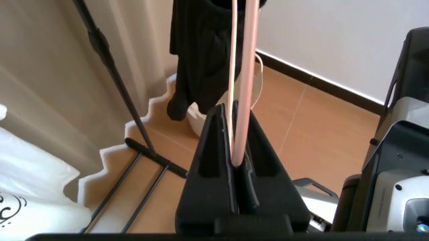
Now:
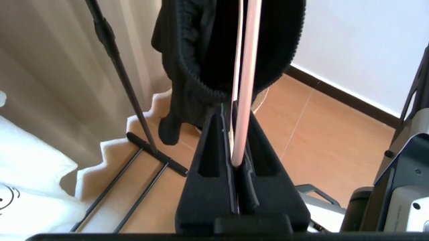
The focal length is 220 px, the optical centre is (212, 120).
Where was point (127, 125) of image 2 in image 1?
[125, 131]
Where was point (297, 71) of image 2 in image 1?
[290, 68]
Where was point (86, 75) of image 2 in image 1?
[83, 84]
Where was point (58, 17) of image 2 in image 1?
[53, 30]
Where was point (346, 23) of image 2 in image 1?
[333, 19]
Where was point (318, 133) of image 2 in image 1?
[313, 128]
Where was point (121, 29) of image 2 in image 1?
[114, 37]
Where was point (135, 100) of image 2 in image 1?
[132, 106]
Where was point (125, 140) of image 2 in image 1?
[124, 146]
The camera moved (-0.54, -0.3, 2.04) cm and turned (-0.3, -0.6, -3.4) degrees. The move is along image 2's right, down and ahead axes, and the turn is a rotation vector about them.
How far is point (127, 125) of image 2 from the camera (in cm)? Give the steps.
In image 1: (125, 131)
Lens distortion: small
With the camera's turn undone = (125, 131) rotated by (0.3, 0.6, 3.4) degrees = (127, 125)
Parallax in x = 127 - 127 = 0 px, too small to triangulate
Depth ≈ 124.9 cm
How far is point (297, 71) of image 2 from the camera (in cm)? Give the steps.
In image 1: (290, 68)
Lens distortion: small
With the camera's turn undone = (290, 68) rotated by (0.3, 0.6, 3.4) degrees = (296, 71)
Parallax in x = 296 - 297 = -1 px, too small to triangulate
Depth ≈ 144.7 cm
